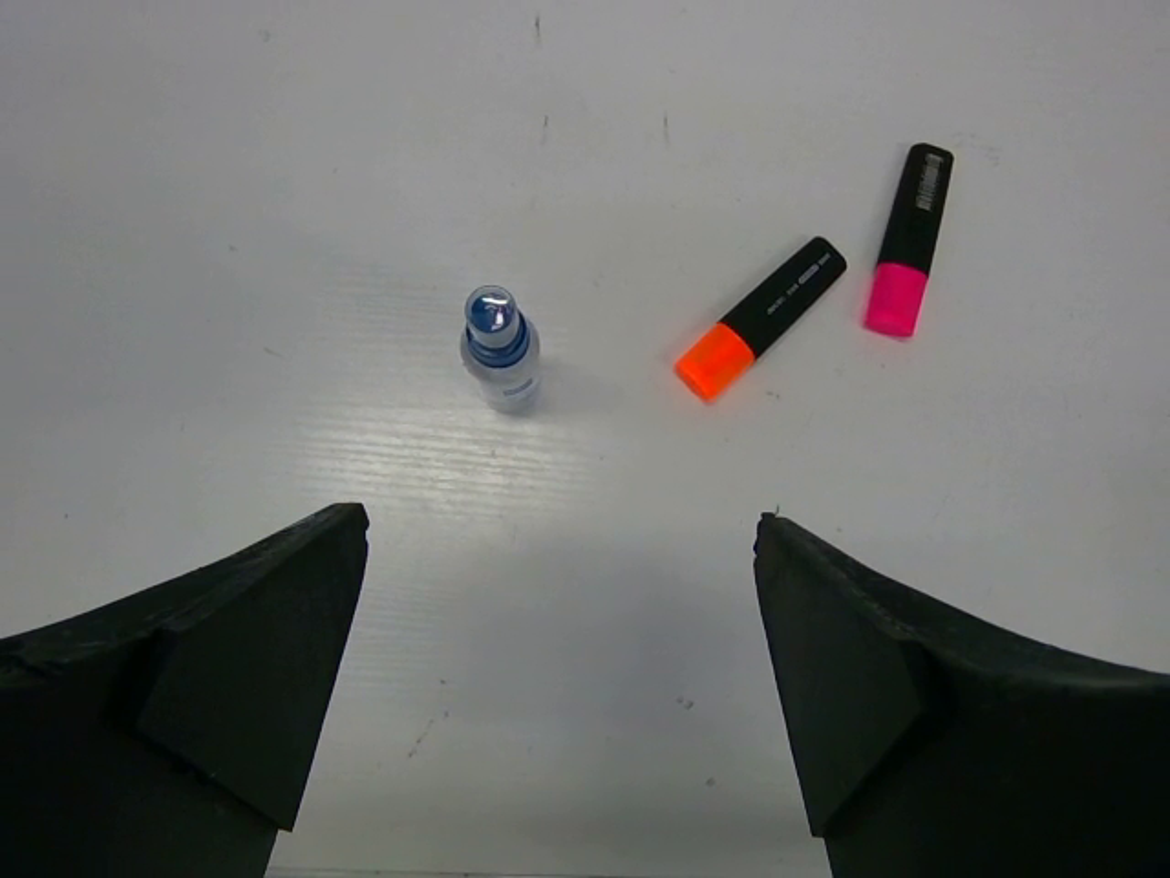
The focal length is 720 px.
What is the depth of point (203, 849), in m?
0.09
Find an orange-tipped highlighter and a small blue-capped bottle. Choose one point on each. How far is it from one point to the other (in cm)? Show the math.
Orange-tipped highlighter: at (774, 306), depth ≈ 35.8 cm
Small blue-capped bottle: at (501, 342), depth ≈ 24.7 cm
Offset across the image ≈ 12.8 cm
Depth offset = 35.8 − 24.7 = 11.1 cm
Straight-line distance = √(offset across the image² + depth offset²) = √(12.8² + 11.1²) = 16.9 cm
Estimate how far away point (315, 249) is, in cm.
36.0
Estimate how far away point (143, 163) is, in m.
0.36
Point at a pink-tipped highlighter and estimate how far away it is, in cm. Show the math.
Position in the image: (916, 218)
Edges: (888, 333), (930, 148)
Size in pixels = √((930 − 888)² + (333 − 148)²) = 190 px
Actual size ≈ 10.3 cm
Depth = focal length × actual size / size in pixels = 720 × 10.3 / 190 = 39.0 cm
